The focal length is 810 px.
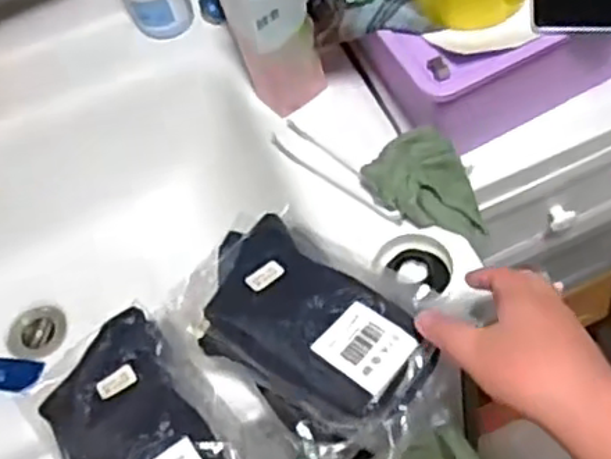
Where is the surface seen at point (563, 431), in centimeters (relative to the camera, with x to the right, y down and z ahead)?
(13.2, 10.3, 40.5)

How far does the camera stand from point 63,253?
0.887 meters

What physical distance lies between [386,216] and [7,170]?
424mm

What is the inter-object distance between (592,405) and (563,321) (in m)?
0.057

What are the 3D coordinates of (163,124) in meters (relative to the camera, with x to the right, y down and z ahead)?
(-0.150, -0.114, 0.889)

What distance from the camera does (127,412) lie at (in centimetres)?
58.2

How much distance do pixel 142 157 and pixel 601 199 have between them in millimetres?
489

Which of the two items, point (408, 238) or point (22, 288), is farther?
point (22, 288)

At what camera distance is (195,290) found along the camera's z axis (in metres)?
0.633

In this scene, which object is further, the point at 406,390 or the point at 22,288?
the point at 22,288

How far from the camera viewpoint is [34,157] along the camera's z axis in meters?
0.881

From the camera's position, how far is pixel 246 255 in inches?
24.05

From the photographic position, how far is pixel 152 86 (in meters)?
0.880

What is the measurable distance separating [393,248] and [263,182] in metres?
0.200

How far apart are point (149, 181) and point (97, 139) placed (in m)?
0.069

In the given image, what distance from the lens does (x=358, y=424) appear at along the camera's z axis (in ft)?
1.643

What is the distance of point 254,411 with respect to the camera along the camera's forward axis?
1.975 ft

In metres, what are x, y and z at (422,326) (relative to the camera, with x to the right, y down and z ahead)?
(0.071, 0.058, 0.482)

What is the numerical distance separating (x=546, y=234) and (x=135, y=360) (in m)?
0.438

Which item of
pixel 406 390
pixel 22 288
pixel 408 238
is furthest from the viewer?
pixel 22 288

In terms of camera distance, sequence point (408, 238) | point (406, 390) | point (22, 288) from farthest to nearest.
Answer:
point (22, 288)
point (408, 238)
point (406, 390)

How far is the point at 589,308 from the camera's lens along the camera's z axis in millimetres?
1027
